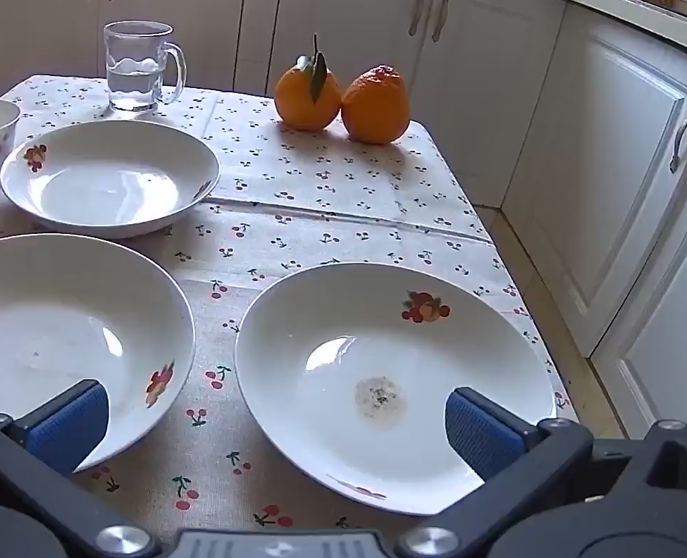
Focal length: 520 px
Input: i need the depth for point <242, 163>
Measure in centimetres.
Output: 49.8 cm.
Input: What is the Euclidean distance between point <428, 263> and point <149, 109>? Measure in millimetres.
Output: 371 mm.
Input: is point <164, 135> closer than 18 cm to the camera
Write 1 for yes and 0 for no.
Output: 0
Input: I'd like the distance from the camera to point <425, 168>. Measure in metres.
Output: 0.585 m.
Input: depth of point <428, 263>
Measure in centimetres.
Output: 42.7 cm.
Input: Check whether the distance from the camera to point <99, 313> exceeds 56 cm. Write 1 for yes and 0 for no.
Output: 0
